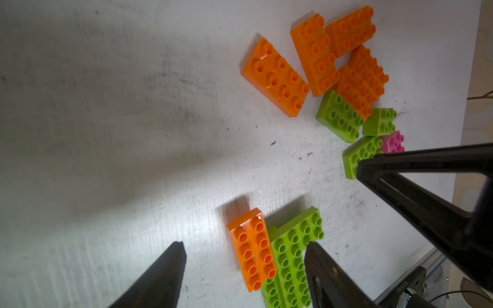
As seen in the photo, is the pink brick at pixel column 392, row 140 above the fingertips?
Yes

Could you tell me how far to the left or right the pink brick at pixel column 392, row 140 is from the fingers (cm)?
19.1 centimeters to the right

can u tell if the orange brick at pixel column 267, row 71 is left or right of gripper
Right

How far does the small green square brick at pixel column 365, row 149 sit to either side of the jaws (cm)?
15.2 centimeters to the right

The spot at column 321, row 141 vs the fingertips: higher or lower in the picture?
Higher

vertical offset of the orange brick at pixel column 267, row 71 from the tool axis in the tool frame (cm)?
8.0 centimeters up

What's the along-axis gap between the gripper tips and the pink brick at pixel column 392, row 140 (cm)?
About 14.3 centimeters

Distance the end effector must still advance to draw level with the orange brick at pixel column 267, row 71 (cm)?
About 9.4 centimeters

